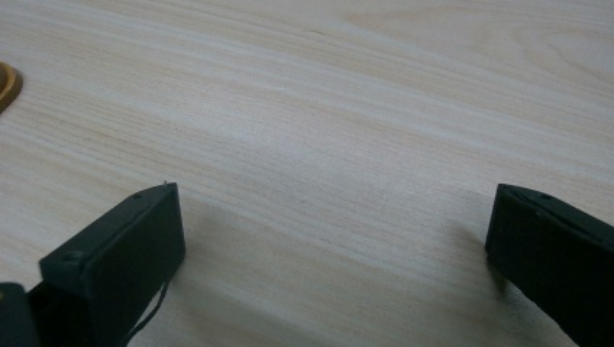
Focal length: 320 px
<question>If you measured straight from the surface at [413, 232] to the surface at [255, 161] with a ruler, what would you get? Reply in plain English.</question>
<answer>5.8 centimetres or so.</answer>
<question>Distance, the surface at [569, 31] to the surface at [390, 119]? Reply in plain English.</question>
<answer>About 10.2 centimetres, straight-line.</answer>
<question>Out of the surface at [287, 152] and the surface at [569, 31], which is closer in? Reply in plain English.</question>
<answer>The surface at [287, 152] is in front.</answer>
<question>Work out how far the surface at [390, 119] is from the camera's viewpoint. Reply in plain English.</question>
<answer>Approximately 12.0 centimetres.</answer>
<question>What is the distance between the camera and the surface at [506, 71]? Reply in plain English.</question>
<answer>13.2 centimetres.</answer>
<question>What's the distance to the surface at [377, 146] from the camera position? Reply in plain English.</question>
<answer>11.4 centimetres or so.</answer>
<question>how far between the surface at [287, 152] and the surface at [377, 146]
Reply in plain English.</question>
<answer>I get 3.3 centimetres.</answer>
